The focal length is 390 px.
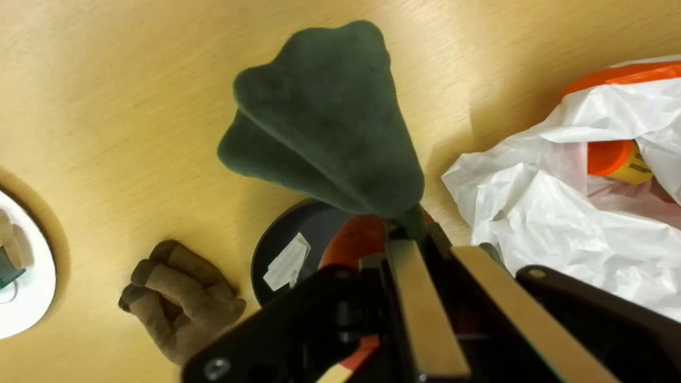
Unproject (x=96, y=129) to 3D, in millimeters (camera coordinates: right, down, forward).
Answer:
(-260, -68, 412)

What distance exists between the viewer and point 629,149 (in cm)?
35.8

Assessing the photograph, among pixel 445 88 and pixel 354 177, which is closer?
pixel 354 177

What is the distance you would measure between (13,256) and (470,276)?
523 millimetres

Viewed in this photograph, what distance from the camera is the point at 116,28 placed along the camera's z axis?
376 mm

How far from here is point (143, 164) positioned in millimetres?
425

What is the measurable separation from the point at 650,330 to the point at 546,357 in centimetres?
4.0

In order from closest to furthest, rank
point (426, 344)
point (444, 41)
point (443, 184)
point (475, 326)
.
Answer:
point (426, 344) < point (475, 326) < point (444, 41) < point (443, 184)

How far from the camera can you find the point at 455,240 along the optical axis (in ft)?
1.488

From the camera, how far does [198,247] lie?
46.2 cm

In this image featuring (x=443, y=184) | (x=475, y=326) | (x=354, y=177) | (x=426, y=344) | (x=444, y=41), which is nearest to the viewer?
(x=426, y=344)

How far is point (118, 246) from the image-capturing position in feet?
1.519

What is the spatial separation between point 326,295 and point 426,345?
0.034m

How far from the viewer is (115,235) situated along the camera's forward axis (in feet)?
1.502

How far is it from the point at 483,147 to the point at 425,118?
0.071 metres

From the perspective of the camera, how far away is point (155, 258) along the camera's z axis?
1.462 ft

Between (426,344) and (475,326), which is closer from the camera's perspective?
(426,344)

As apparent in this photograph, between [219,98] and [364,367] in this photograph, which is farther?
[219,98]

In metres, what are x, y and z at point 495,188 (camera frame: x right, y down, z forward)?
(0.132, -0.005, 0.337)

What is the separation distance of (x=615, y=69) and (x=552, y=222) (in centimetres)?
12.9

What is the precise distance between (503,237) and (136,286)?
0.400 m

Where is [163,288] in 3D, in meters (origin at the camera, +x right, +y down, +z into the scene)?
(-0.197, 0.105, 0.431)

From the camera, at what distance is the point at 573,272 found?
0.334 meters
